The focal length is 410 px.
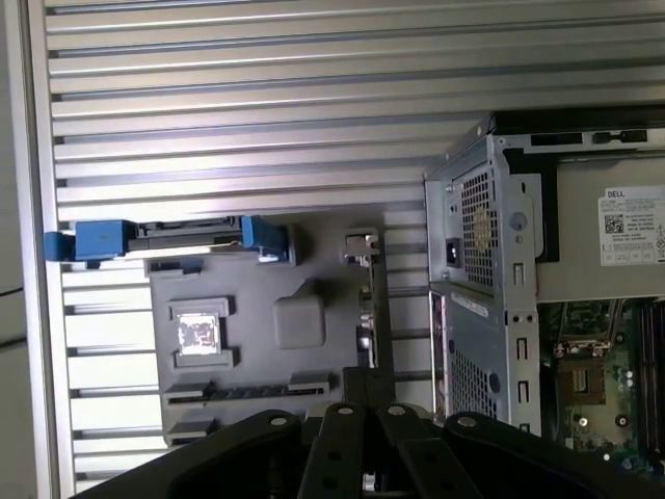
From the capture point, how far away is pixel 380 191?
0.378 metres

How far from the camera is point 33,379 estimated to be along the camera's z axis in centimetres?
38.2

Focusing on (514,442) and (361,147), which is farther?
(361,147)

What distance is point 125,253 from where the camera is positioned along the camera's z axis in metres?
0.224

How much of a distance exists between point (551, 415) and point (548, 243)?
96 mm

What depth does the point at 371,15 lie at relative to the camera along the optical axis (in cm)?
37.4

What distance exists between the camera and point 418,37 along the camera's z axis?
1.226 feet

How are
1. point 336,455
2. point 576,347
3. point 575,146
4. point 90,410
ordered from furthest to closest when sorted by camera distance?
1. point 90,410
2. point 576,347
3. point 575,146
4. point 336,455

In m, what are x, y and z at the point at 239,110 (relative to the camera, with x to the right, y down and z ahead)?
(-0.086, -0.132, 0.378)

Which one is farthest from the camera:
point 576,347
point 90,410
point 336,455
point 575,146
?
point 90,410

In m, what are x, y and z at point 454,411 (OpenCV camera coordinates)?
(0.092, 0.119, 0.308)

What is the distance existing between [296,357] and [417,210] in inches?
6.82

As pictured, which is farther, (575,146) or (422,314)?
(422,314)

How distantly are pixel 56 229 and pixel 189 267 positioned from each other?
0.469 ft

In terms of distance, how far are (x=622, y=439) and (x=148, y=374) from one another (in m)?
0.438

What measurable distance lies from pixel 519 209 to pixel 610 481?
147 millimetres

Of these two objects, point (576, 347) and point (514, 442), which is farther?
point (576, 347)

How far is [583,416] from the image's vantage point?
366 millimetres

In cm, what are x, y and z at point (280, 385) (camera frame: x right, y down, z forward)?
(-4.8, 12.0, 37.4)

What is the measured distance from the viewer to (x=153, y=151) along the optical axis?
14.97 inches

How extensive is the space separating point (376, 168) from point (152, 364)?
277 mm

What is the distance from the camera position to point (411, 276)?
379 mm

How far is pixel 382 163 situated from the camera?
0.377m
